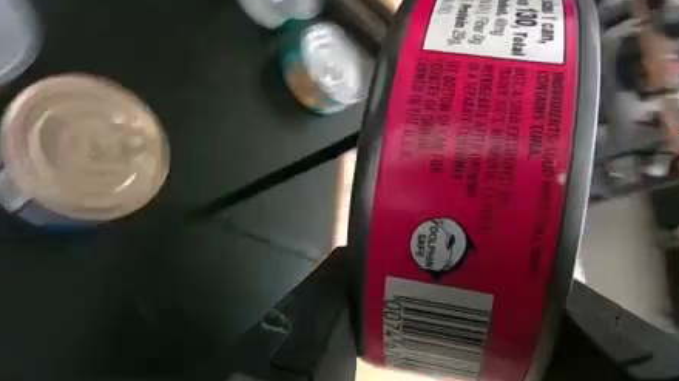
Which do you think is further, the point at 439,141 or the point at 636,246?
the point at 636,246

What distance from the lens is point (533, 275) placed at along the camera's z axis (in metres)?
0.070

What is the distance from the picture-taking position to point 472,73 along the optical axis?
0.240ft

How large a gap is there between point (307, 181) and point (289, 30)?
0.157 m

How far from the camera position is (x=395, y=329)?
83 millimetres

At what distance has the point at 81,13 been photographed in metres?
0.367

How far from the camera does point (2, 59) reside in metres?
0.291

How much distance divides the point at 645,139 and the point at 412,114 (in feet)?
11.662

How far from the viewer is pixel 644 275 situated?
155.56 inches

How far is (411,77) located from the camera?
75 mm

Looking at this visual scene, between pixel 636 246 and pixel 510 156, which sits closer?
pixel 510 156

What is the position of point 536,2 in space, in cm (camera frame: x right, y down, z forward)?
(3.3, -3.2, 8.0)

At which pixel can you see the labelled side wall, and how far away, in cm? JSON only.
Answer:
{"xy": [409, 306], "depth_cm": 7.9}

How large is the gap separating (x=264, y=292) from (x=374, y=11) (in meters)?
0.392

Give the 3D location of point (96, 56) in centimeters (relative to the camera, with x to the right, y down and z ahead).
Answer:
(-16.7, -9.3, 36.5)

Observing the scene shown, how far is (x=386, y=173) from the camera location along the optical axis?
74 millimetres

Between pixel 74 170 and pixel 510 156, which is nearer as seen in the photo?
pixel 510 156

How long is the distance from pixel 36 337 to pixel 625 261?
4.171m
